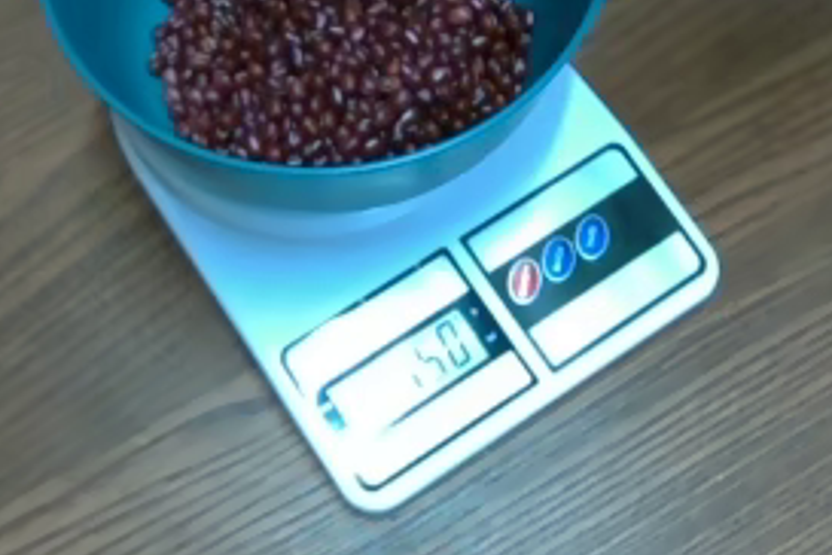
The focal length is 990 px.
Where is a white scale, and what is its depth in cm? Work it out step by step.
Pixel: (431, 312)
Endpoints: (238, 326), (590, 91)
Apparent span = √((590 - 238)² + (326 - 91)²) = 423 px
True span ≈ 15.0 cm
Depth = focal length × true span / apparent span = 990 × 15.0 / 423 = 35.1 cm
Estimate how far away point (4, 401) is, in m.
0.346
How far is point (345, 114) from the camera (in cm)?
31.7
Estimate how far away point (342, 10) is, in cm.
33.1
